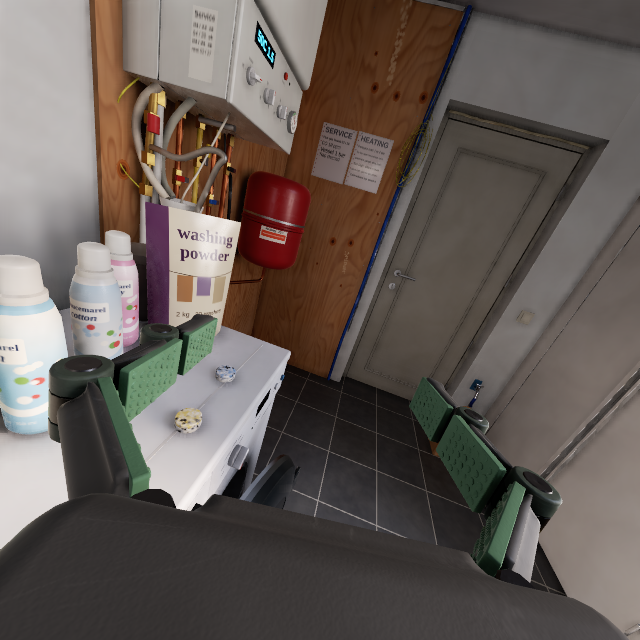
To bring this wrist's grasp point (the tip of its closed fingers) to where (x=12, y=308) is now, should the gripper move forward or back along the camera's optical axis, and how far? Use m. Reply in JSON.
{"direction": "forward", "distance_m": 0.119}

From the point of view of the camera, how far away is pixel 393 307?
1984mm

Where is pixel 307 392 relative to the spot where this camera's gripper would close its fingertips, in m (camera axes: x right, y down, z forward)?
(-0.095, 0.528, 1.772)

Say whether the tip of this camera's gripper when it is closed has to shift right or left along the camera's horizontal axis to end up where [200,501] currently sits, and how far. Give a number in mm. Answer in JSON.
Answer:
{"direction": "left", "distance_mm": 188}

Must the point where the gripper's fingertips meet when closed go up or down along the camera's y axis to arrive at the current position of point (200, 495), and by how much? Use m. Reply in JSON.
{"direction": "down", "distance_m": 0.242}

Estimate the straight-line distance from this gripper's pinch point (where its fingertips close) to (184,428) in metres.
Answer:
0.362

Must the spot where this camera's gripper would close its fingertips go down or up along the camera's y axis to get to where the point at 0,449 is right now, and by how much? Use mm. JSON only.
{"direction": "down", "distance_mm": 139}

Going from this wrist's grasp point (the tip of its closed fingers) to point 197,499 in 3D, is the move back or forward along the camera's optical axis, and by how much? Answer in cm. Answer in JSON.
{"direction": "forward", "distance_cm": 21.4}

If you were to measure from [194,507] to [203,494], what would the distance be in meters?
0.028

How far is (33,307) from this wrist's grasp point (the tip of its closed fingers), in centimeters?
36.5

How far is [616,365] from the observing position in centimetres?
120.9

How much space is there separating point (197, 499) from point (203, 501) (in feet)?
0.144

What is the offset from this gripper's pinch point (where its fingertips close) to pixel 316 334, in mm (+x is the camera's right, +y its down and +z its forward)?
(-27, 89, 1890)

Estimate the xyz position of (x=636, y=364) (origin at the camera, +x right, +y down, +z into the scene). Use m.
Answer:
(1.398, 0.196, 1.115)

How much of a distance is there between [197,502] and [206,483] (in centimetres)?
2.6

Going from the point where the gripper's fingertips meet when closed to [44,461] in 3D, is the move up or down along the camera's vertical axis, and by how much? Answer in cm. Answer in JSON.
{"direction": "down", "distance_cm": 15.5}

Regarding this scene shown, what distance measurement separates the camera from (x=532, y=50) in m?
1.295

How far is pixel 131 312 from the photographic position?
54.0 cm

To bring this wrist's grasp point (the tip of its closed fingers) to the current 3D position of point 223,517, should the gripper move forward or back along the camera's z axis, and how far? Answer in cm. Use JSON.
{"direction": "back", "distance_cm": 12.7}

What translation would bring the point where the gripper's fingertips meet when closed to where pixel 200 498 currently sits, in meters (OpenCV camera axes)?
(-0.186, 0.250, 0.227)
